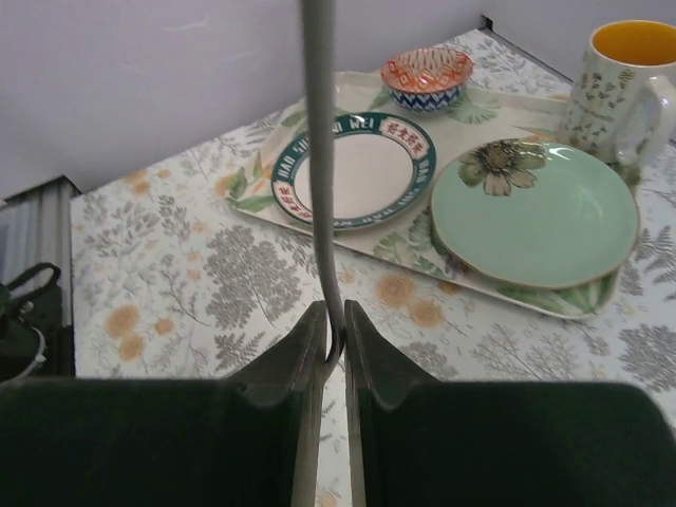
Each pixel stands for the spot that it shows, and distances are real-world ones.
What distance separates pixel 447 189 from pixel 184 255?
31.9cm

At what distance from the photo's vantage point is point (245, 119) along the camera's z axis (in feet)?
2.19

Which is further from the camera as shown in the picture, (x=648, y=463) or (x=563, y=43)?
(x=563, y=43)

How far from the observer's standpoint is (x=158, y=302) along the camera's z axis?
46.8cm

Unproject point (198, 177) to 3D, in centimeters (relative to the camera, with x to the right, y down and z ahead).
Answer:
(-19.9, -11.4, 58.6)

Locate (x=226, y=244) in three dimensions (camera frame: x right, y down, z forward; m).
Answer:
(-0.135, -0.016, 0.502)

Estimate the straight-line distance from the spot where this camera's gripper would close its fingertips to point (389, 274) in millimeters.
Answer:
292

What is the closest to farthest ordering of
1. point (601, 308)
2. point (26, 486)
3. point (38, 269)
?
point (26, 486) → point (601, 308) → point (38, 269)

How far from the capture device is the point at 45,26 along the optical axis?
495 mm

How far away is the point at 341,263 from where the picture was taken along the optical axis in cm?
45.4

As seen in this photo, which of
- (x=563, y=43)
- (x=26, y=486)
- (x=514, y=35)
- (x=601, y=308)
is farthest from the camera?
(x=514, y=35)

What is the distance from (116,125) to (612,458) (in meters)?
0.69

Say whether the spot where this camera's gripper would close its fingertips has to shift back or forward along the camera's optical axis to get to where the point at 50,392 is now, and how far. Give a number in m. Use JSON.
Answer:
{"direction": "back", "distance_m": 0.116}

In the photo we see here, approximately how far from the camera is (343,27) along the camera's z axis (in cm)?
63.7

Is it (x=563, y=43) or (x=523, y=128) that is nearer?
(x=523, y=128)

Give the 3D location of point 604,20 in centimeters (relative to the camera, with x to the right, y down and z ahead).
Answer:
(33.7, -30.0, 51.9)

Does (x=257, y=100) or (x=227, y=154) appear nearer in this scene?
(x=227, y=154)

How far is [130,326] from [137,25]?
0.38 meters

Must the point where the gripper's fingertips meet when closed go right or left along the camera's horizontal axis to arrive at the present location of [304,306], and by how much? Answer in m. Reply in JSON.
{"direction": "left", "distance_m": 0.034}

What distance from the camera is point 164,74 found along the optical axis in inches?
22.77

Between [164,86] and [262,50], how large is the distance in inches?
5.96

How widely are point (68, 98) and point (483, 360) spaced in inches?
24.09

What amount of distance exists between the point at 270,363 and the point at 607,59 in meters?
0.45

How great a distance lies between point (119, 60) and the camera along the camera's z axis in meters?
0.55

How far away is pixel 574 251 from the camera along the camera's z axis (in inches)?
15.50

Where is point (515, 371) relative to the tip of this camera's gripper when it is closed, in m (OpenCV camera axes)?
(0.154, 0.078, 0.207)

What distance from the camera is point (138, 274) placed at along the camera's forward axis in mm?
498
